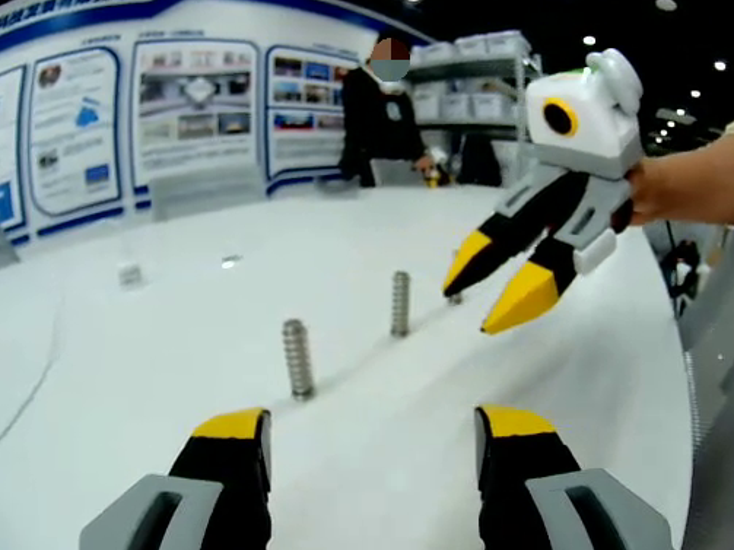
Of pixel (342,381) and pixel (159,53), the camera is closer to pixel (342,381).
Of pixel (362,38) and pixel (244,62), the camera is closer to pixel (244,62).
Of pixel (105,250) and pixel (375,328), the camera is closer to pixel (375,328).
